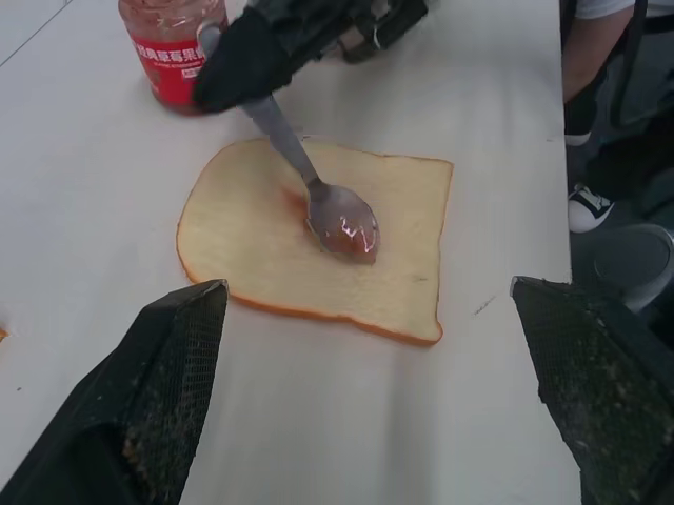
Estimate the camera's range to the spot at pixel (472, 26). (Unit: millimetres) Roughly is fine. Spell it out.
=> three hundred thirty-five millimetres
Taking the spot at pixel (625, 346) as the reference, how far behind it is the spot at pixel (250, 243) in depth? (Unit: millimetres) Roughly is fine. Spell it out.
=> one hundred fifty-six millimetres
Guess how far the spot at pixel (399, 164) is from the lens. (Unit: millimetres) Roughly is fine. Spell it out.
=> two hundred forty-eight millimetres
